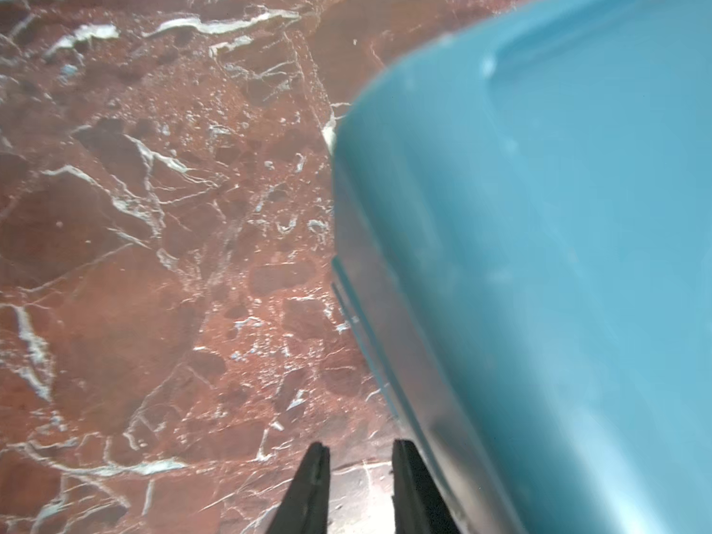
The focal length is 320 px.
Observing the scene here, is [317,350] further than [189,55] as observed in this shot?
No

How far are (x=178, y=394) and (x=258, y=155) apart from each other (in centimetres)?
18.4

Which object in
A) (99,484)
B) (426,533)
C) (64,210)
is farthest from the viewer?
(64,210)

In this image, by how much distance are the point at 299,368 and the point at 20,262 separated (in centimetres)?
22.0

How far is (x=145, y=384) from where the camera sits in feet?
0.771

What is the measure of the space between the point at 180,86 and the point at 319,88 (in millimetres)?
115

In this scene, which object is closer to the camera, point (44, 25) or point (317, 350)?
point (317, 350)

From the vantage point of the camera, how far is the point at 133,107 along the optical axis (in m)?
0.264

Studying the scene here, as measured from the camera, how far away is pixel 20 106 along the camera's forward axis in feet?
0.845

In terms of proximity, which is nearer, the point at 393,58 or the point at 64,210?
the point at 64,210

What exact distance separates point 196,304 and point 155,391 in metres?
0.065

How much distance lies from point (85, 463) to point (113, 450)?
2.0 centimetres

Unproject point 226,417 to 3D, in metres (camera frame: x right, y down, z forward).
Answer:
(-0.096, 0.104, 0.236)

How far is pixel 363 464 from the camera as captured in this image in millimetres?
238

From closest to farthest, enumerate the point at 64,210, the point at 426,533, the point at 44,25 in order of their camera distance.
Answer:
the point at 426,533 < the point at 64,210 < the point at 44,25

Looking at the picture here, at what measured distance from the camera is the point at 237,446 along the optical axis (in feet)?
0.766

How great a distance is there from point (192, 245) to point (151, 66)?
14.8cm

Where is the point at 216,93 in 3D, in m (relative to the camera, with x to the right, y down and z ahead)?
(-0.117, -0.136, 0.272)

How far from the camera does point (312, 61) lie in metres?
0.283

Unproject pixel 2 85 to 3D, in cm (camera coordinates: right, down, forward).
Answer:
(-28.0, -13.4, 25.9)

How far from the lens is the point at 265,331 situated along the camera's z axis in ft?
0.810

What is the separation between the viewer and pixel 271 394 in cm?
24.1

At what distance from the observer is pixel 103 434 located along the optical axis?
0.228m
